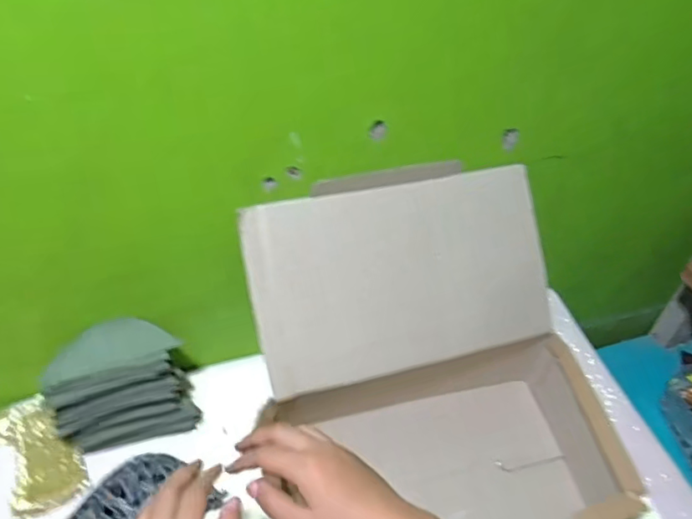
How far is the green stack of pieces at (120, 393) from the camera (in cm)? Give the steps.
Opposite edges: (43, 399), (188, 367)
True span ≈ 16.2 cm
Apparent span = sqrt((188 - 43)^2 + (399 - 367)^2) = 148 px
Focal length ≈ 560 px
Distance from the camera = focal length * true span / apparent span = 560 * 16.2 / 148 = 61.3 cm
